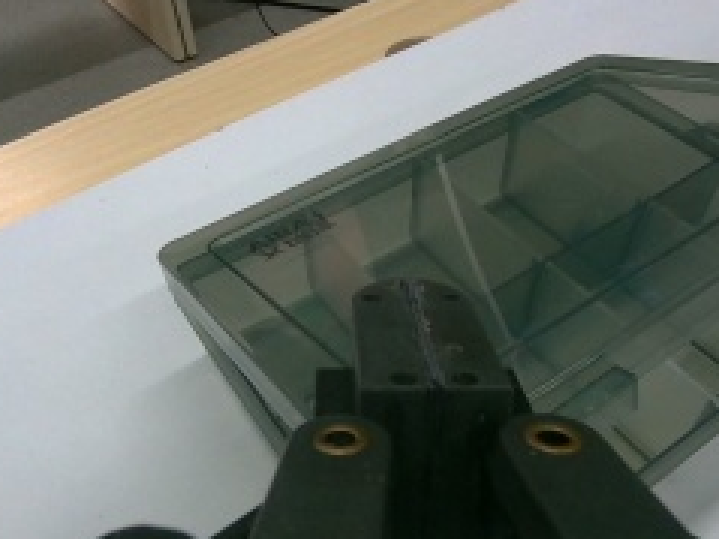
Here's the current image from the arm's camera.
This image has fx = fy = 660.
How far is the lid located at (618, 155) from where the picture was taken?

0.251 m

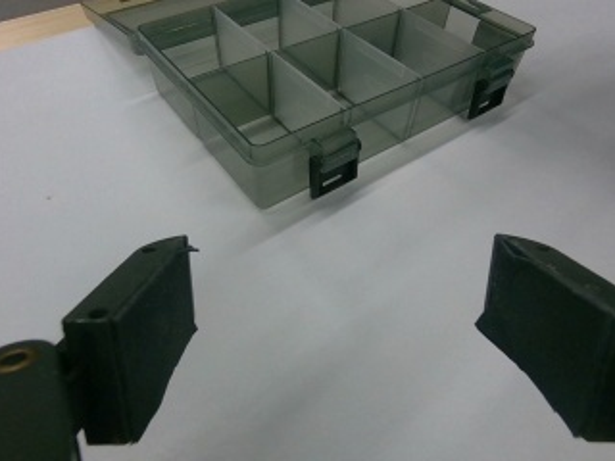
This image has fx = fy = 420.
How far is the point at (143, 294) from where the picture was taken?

0.070 m

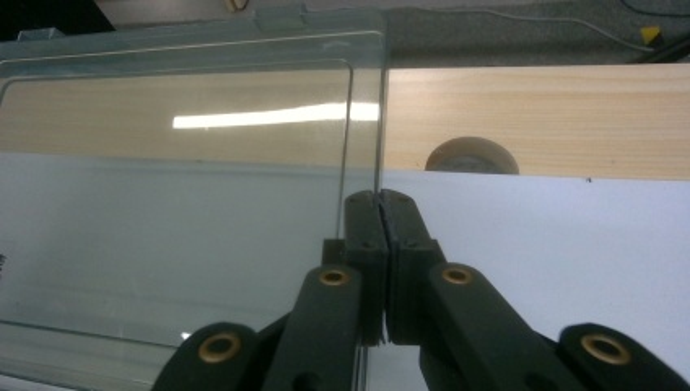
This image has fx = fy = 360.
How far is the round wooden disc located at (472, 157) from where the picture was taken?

0.197 m

